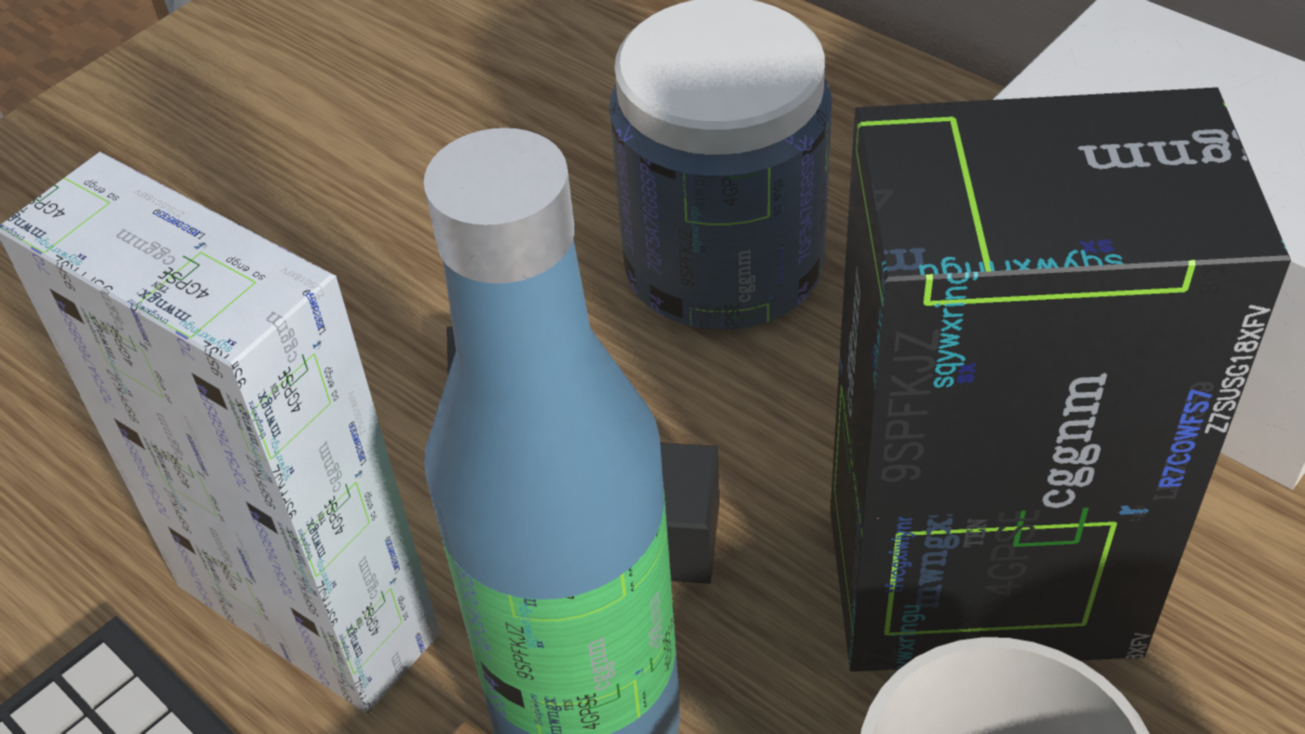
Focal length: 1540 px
Of point (944, 211) and the jar at (721, 161), nearest the camera position is point (944, 211).
In the real scene, the jar at (721, 161) and the box at (232, 419) are separated by 21.1 centimetres, point to point.
The bottle at (544, 461) is at a depth of 36.0 centimetres.
The z-distance from the camera to point (536, 598) is 38.9 centimetres.
From where the picture was taken, the box at (232, 419) is about 39.3 centimetres away.
